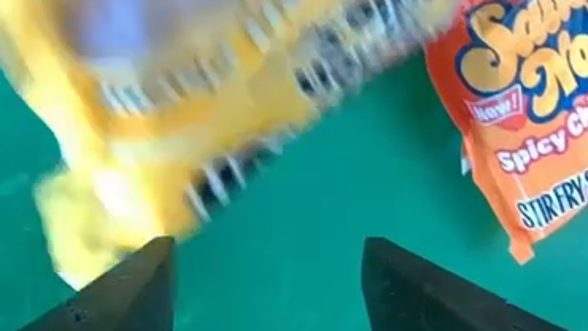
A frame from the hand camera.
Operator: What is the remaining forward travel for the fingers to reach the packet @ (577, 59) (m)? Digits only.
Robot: 0.087
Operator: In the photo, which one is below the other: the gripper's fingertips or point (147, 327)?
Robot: point (147, 327)
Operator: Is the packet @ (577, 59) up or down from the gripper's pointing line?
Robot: up
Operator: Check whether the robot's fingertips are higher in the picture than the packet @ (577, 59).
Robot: no
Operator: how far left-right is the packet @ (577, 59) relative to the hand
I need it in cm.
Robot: 11.5 to the right
